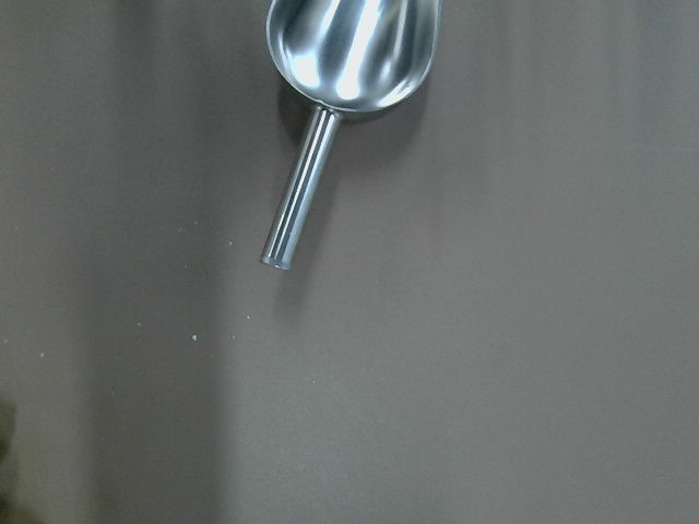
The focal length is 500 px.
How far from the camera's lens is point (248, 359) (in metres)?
0.34

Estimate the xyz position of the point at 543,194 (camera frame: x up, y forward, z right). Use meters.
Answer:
(0.045, 0.343, 0.131)

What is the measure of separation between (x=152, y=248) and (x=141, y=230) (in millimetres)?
13

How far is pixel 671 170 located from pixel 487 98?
13.8 cm

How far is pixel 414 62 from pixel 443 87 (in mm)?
42

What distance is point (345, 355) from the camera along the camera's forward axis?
33.9cm

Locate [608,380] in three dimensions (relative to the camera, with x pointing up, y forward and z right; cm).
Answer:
(-8.4, 35.1, 18.0)

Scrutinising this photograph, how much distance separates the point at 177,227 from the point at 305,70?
0.422 feet

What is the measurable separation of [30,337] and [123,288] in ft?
0.22

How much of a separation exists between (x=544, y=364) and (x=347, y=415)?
14.0 centimetres

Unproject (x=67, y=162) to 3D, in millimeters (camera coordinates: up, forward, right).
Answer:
(63, 322, -181)

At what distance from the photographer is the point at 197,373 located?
0.33 metres

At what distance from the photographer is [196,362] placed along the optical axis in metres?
0.33

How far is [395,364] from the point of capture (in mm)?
341

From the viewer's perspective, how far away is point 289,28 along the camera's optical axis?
295mm

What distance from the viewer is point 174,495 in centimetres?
33.5

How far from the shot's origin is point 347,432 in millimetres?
341

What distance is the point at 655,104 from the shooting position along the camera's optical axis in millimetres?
346

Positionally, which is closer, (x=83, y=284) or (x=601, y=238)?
(x=83, y=284)

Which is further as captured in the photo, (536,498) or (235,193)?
(536,498)

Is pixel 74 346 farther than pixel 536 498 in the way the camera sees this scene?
No
